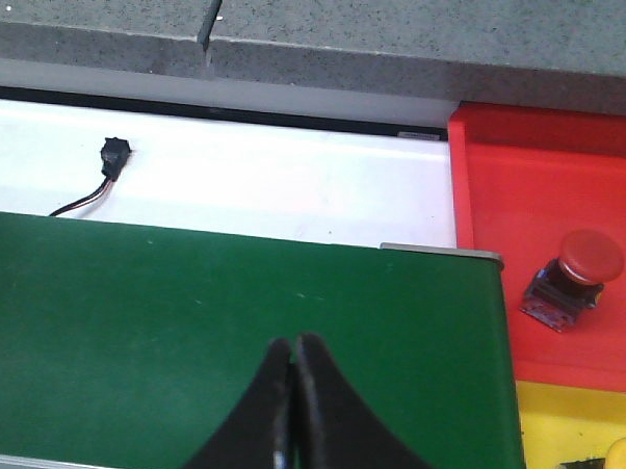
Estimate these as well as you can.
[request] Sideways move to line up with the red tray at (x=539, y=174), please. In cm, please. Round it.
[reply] right 22
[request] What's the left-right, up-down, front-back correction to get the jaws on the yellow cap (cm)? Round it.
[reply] right 16, down 12, forward 11
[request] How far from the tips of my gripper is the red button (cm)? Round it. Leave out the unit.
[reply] 28
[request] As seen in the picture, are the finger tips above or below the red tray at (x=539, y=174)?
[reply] Below.
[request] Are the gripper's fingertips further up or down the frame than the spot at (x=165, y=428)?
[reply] Up.
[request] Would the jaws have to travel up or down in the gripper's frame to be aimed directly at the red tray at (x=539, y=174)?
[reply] down
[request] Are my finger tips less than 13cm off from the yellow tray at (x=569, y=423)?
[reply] Nope.
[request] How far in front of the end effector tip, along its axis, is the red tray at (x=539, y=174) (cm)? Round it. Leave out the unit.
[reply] 36
